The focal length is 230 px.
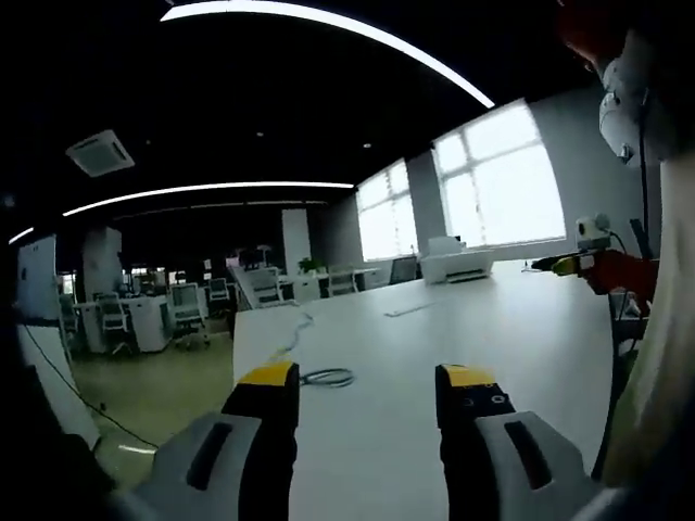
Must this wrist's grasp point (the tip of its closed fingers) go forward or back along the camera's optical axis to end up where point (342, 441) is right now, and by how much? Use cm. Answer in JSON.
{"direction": "forward", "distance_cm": 4.2}

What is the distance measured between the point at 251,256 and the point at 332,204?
7.903 feet

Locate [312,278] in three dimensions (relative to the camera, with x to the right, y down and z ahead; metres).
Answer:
(-0.733, 0.258, 3.223)

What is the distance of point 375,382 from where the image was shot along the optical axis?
0.282m

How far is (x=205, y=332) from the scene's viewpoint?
3025 mm

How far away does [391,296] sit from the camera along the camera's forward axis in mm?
990

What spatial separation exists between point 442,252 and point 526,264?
0.685 metres

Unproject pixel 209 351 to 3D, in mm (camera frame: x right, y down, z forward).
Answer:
(-1969, 1159, 2255)

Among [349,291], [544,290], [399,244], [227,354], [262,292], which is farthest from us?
[399,244]

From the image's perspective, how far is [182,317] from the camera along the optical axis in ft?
7.693

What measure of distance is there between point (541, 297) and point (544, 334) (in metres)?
0.295

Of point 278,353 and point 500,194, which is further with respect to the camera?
point 500,194

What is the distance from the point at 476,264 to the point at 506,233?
1.647 meters

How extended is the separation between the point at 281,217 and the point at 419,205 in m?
3.480

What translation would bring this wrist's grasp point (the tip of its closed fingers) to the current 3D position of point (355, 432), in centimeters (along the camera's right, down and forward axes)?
(-0.5, 12.0, 5.4)

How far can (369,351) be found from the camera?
40.7cm

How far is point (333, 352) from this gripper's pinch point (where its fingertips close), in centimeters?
32.5

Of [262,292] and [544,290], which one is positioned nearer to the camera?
[544,290]

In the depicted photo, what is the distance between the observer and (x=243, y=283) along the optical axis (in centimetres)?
126.3

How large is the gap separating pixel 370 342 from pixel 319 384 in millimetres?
184

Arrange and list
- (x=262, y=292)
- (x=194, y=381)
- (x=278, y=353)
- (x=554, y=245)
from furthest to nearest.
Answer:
1. (x=262, y=292)
2. (x=554, y=245)
3. (x=194, y=381)
4. (x=278, y=353)

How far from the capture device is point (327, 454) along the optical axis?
147 millimetres

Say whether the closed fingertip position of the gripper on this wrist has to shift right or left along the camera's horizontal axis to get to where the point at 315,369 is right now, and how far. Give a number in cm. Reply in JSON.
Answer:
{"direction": "left", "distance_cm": 7.6}

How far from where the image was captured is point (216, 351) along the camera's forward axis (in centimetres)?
226.1

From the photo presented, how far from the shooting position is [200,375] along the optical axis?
1579 millimetres

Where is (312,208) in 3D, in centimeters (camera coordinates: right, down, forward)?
(-139.8, -141.5, 604.5)
